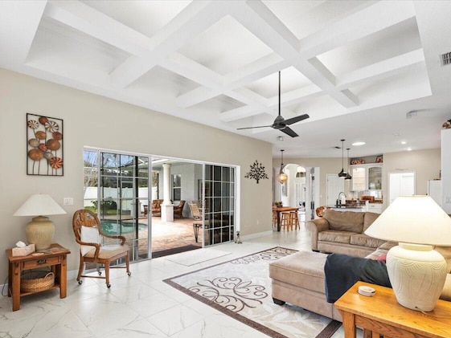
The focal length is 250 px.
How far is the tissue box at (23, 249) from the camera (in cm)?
283.8
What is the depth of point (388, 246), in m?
3.57
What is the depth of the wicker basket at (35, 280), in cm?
290.0
